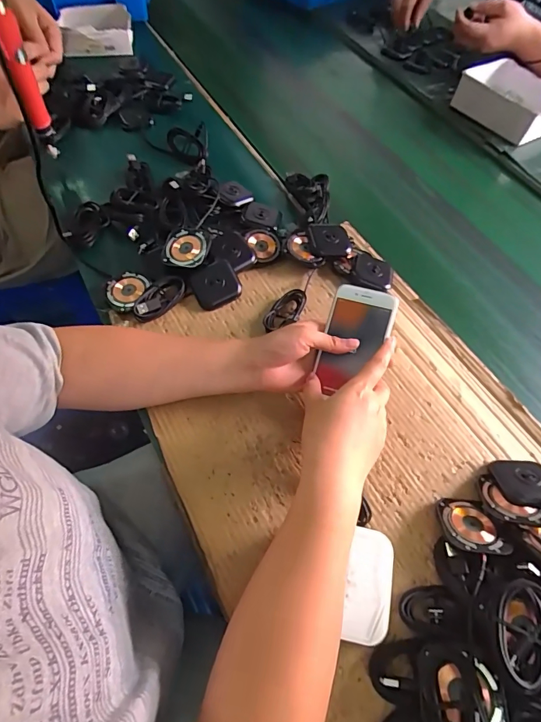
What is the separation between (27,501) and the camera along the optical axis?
0.292 meters

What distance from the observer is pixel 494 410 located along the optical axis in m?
0.489

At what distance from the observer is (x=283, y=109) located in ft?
2.620

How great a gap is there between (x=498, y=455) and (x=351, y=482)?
0.211 metres

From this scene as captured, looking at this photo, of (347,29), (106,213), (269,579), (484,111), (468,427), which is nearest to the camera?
(269,579)

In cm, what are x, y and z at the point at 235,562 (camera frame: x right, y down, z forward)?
(-3.3, 18.7, 38.7)

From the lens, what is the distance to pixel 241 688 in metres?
0.286

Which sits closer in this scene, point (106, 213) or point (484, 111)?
point (106, 213)

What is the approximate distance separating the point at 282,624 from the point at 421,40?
1225 mm

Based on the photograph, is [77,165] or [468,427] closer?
[468,427]

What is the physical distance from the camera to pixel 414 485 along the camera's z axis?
1.415ft

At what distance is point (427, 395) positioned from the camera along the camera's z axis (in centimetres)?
48.5

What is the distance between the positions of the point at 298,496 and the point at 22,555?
0.657 ft

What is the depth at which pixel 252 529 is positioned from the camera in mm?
403

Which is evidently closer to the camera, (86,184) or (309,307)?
(309,307)

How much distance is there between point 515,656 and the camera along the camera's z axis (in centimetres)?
30.4

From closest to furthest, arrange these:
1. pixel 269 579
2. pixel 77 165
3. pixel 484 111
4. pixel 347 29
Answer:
pixel 269 579
pixel 77 165
pixel 484 111
pixel 347 29

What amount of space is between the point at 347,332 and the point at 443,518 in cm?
20.4

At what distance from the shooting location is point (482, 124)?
78.7 centimetres

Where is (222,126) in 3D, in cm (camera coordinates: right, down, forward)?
(-8.7, -42.5, 75.5)

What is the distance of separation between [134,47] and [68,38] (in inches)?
5.37

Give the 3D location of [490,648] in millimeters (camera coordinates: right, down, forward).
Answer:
(175, 228, 330)

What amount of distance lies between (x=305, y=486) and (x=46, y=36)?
0.864 metres
